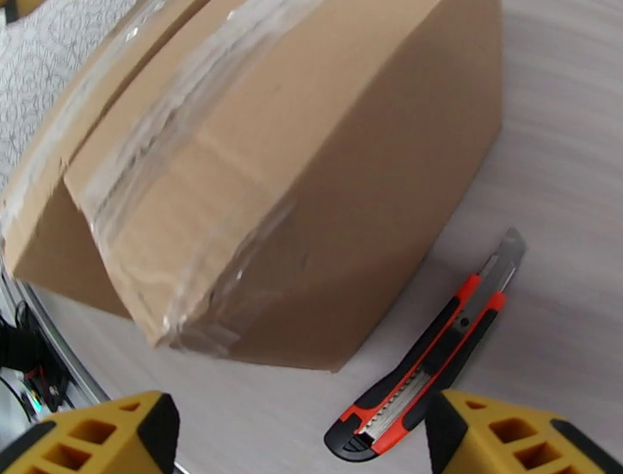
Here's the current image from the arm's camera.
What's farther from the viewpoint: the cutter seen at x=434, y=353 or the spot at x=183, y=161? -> cutter seen at x=434, y=353
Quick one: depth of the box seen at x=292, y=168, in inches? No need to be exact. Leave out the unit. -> 4
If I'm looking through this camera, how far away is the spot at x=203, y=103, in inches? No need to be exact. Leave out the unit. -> 5
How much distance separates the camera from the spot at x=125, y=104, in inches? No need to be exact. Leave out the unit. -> 6
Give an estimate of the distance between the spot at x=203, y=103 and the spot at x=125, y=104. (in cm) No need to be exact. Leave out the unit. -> 6
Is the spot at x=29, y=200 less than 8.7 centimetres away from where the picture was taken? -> No.
